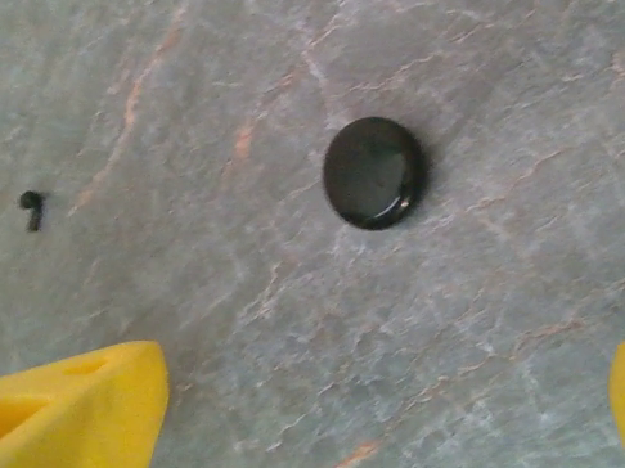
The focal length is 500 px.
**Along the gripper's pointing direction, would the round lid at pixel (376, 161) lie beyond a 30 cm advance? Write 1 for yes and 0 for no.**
0

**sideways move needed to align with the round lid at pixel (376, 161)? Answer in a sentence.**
It comes to 0.4 cm to the left.

